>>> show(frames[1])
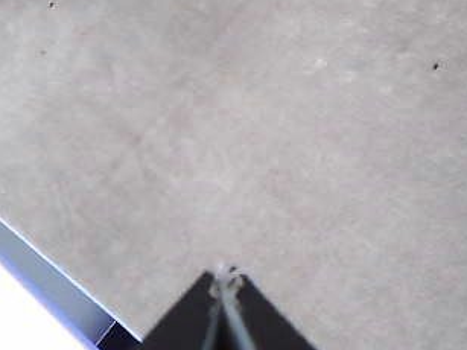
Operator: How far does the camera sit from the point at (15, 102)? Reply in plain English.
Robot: Around 20.8 inches.
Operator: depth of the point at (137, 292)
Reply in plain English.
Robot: Around 18.0 inches.
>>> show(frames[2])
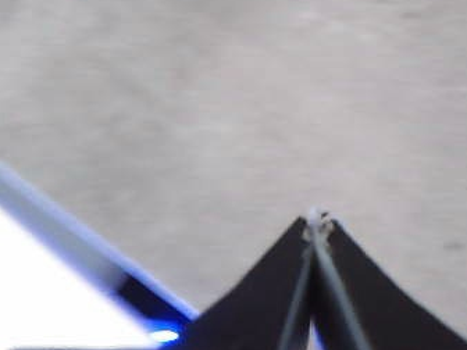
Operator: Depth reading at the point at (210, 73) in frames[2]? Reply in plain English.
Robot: It's about 18.6 inches away.
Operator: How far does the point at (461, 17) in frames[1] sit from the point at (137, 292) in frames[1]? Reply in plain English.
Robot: That's roughly 11.1 inches.
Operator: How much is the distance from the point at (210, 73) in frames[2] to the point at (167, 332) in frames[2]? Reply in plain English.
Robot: Looks like 7.3 inches.
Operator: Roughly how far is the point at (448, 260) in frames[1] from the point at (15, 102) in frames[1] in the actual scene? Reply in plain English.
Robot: Roughly 13.2 inches in a straight line.
